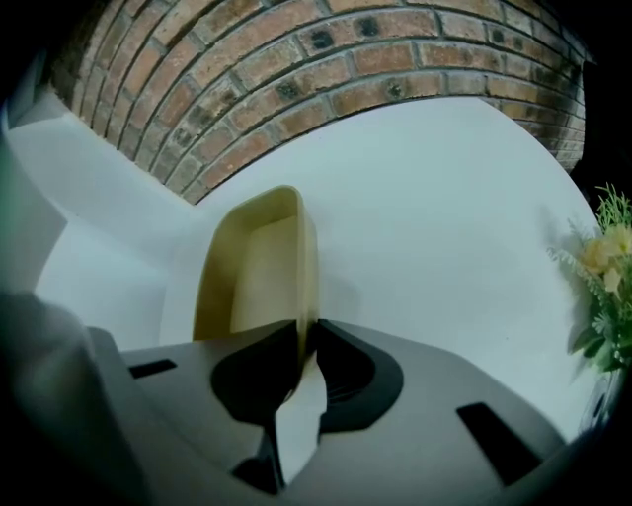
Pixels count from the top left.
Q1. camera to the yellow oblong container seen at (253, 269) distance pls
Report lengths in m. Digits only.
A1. 0.154

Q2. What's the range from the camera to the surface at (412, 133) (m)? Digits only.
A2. 0.151

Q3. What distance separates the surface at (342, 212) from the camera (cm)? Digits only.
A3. 14.8

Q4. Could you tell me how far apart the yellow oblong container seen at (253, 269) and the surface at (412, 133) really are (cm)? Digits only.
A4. 26.7

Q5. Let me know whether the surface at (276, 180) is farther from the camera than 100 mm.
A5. Yep

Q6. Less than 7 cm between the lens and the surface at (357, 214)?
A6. Nope

